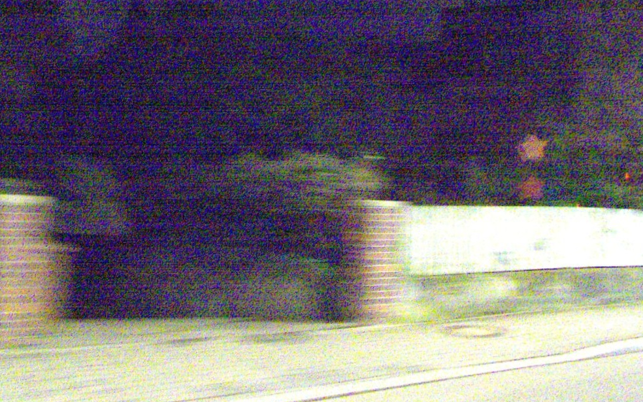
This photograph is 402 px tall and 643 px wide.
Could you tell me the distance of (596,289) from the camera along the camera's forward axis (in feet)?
37.6

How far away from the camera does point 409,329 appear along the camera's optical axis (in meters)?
8.46

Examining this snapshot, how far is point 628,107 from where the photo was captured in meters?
13.6

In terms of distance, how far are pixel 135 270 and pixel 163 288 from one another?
2.19m

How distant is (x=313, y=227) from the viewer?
33.8ft

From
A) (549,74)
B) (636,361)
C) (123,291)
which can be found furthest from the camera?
(549,74)

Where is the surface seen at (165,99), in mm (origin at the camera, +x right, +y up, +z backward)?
(-3907, 2446, -15751)

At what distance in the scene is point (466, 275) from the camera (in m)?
9.72

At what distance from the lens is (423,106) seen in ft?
141

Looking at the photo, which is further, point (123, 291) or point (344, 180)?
point (123, 291)

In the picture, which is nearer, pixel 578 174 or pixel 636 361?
pixel 636 361

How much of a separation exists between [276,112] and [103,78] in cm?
1894

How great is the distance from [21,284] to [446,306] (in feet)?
19.2

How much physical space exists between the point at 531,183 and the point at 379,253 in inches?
176

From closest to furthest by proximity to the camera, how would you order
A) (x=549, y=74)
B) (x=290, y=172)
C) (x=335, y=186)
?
(x=335, y=186) < (x=290, y=172) < (x=549, y=74)

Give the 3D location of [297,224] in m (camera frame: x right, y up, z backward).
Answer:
(-0.41, -0.37, -10.46)

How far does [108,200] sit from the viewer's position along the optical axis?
1715 cm

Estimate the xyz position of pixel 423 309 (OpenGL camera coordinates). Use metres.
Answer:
(1.37, -1.44, -9.22)

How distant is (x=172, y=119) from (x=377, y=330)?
32.7ft

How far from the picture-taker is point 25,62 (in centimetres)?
2353

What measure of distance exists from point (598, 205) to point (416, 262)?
4186mm

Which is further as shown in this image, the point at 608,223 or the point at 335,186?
the point at 608,223

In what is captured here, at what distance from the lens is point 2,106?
67.3 feet
